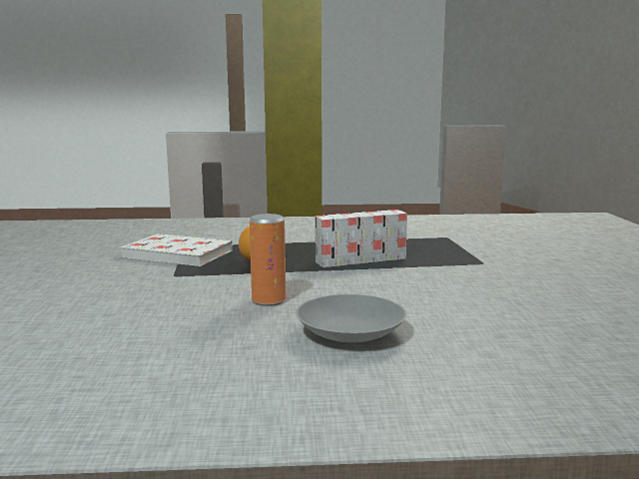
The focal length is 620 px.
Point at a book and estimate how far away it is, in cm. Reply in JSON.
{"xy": [177, 249], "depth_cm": 118.2}
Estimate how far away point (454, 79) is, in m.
6.229
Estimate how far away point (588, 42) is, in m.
4.705
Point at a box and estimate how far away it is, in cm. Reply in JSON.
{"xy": [360, 238], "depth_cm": 114.7}
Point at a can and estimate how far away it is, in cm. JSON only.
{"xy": [268, 258], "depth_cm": 91.7}
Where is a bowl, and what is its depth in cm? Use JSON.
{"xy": [350, 316], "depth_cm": 87.8}
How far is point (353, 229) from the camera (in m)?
1.138
